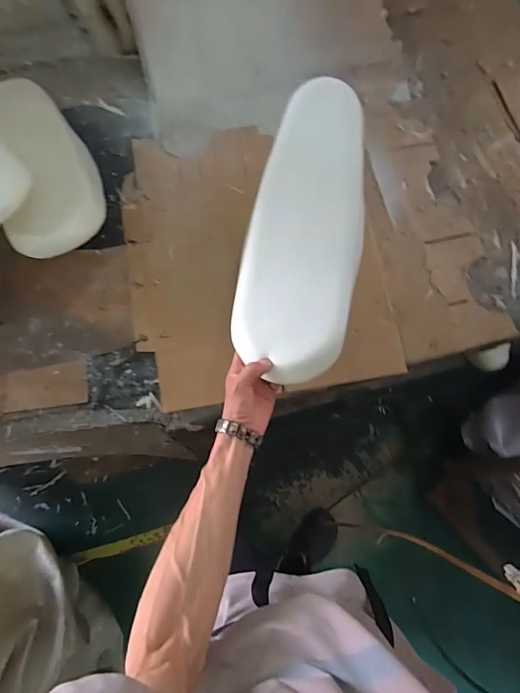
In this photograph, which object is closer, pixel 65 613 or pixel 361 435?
pixel 65 613

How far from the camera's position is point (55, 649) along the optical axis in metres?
0.891

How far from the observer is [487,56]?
1.105 meters

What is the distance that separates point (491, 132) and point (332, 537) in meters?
1.270

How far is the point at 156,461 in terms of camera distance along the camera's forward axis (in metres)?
1.424

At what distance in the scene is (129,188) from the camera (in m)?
0.839

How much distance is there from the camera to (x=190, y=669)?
13.73 inches

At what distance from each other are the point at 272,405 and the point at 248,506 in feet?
3.069

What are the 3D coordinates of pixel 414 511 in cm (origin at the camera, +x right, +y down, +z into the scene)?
(50.3, 53.8, 126.2)

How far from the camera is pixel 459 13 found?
3.738 feet

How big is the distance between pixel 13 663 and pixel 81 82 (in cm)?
130.2

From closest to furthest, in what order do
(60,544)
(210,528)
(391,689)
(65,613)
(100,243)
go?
(391,689) → (210,528) → (100,243) → (65,613) → (60,544)

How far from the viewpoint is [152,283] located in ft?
2.593

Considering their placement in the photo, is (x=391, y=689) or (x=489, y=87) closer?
(x=391, y=689)

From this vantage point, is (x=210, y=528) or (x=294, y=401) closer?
(x=210, y=528)

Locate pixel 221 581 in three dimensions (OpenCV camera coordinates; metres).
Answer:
(-0.041, 0.256, 0.420)

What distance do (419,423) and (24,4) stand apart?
1630mm

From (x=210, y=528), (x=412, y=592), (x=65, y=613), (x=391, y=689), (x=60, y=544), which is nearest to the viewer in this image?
(x=391, y=689)

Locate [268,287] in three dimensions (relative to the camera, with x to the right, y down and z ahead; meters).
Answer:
(0.012, -0.084, 0.555)

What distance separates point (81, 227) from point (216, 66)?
0.500m

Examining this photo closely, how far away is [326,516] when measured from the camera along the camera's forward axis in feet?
4.388

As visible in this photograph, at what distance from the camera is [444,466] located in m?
1.403

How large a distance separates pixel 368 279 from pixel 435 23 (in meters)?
0.962
